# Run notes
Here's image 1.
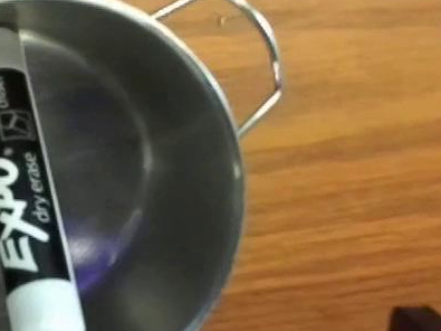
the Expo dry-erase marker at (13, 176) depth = 19.1 centimeters.
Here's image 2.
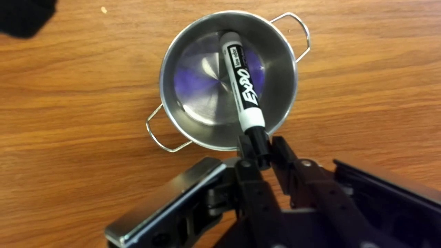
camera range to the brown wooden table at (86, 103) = 23.1 centimeters.
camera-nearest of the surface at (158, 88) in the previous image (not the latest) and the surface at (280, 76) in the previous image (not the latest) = The surface at (158, 88) in the previous image (not the latest).
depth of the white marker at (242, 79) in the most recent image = 17.9 centimeters.
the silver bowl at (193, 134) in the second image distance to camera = 18.3 centimeters.
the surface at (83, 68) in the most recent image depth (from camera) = 22.4 centimeters.
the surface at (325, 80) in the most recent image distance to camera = 25.2 centimeters.
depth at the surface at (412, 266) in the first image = 29.1 centimeters.
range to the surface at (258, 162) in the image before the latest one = 26.9 centimeters.
